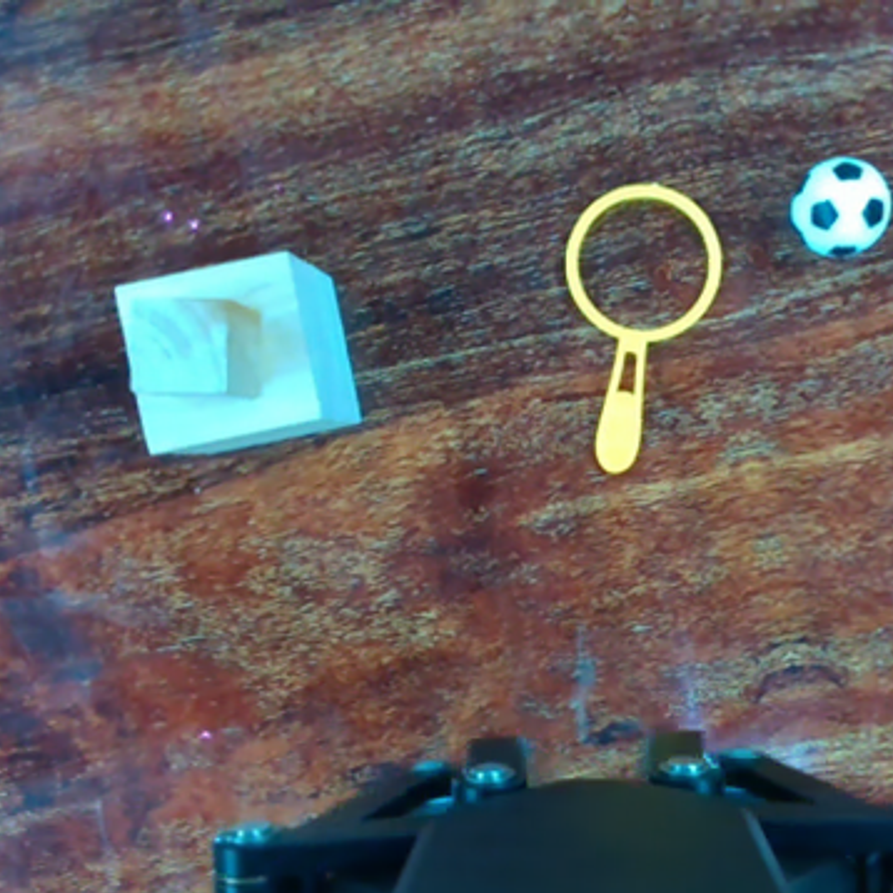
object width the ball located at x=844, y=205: 32 millimetres
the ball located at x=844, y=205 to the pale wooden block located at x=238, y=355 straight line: 208 millimetres
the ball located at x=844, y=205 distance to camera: 389 millimetres
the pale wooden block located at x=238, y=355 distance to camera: 351 millimetres
